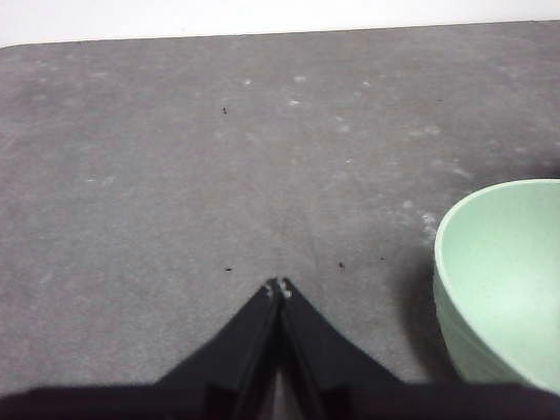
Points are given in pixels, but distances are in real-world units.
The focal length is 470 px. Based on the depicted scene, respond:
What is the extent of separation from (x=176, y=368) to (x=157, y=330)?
19.9 centimetres

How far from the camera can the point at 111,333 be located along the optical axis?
27.1 cm

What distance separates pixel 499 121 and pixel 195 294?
0.362 metres

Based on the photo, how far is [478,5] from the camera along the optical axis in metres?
0.750

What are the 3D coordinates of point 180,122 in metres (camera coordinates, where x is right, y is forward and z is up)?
(-0.104, 0.491, 0.092)

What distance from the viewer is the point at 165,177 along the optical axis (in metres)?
0.405

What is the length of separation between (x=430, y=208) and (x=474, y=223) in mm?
121

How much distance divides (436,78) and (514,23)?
0.959ft

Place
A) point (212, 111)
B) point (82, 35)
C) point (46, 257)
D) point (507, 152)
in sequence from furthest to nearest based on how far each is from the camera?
point (82, 35) → point (212, 111) → point (507, 152) → point (46, 257)

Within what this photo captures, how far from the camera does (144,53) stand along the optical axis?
675 millimetres

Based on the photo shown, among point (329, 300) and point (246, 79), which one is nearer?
point (329, 300)

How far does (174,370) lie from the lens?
8.5 centimetres

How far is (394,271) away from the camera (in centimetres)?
30.7

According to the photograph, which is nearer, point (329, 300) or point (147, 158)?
point (329, 300)

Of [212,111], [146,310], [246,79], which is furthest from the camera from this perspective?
[246,79]

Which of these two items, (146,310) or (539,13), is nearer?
(146,310)

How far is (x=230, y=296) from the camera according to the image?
0.293 m

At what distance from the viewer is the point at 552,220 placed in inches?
10.13

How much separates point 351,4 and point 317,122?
1.136ft

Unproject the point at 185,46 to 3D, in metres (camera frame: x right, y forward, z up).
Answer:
(-0.142, 0.703, 0.247)

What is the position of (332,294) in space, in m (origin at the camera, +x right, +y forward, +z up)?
(0.033, 0.292, -0.052)

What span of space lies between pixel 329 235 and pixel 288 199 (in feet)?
0.181

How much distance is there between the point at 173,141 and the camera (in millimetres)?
458
